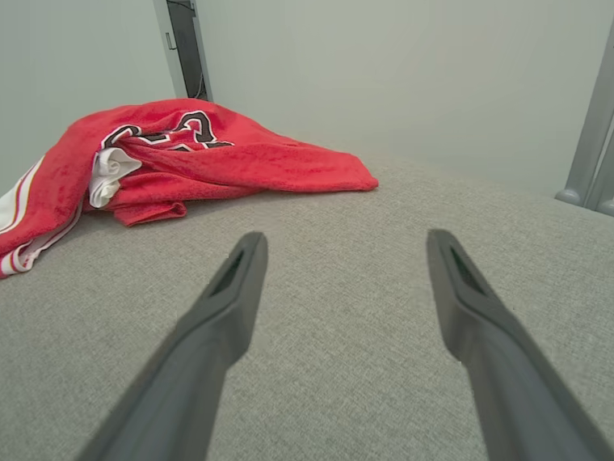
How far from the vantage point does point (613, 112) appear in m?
0.553

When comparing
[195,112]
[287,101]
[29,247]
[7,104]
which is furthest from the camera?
[287,101]

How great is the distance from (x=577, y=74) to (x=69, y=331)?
2.315 feet

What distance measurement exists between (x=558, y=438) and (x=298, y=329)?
0.206 m

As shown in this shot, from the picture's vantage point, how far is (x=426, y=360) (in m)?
0.226

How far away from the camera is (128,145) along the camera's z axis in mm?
372

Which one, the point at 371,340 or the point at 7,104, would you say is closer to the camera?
the point at 371,340

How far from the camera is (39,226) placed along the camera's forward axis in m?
0.358

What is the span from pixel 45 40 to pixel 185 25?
47.3 centimetres

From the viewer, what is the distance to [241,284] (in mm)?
92

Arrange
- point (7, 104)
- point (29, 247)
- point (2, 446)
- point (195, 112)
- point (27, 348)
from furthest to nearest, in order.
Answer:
1. point (7, 104)
2. point (195, 112)
3. point (29, 247)
4. point (27, 348)
5. point (2, 446)

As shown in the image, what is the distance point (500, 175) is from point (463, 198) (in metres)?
0.399

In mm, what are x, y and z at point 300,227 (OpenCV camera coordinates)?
(-6, -2, 349)

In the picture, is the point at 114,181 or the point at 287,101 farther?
the point at 287,101

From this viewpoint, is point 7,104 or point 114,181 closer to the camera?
point 114,181

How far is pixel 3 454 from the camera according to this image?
0.227 meters

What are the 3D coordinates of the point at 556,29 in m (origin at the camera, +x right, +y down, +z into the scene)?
(0.373, -0.301, 0.555)

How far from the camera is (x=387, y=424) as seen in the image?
20.0 cm

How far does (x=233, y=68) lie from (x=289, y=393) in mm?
1054

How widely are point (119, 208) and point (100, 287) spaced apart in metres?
0.091

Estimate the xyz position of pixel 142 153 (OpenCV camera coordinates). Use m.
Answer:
(-0.152, -0.071, 0.374)

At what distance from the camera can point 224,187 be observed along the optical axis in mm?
383

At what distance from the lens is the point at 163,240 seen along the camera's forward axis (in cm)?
35.5
